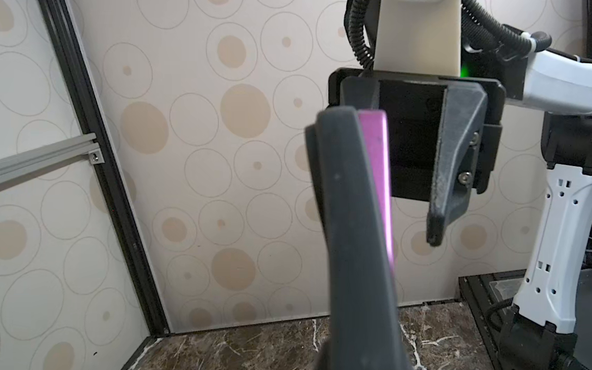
distance camera to the spot at pixel (488, 278) ... 739 millimetres
distance the spot at pixel (295, 252) to the spot at pixel (198, 207) ... 235 millimetres
camera depth of the spot at pixel (368, 170) ... 71 millimetres
estimated depth of the spot at pixel (285, 222) ... 812 millimetres
the spot at pixel (198, 207) depth estimate ... 843 millimetres
farthest of the spot at pixel (129, 248) and the spot at pixel (47, 64) ... the spot at pixel (129, 248)
the spot at pixel (295, 252) camera depth ... 830 millimetres
Euclidean the spot at pixel (47, 64)–the spot at pixel (285, 222) ... 535 millimetres
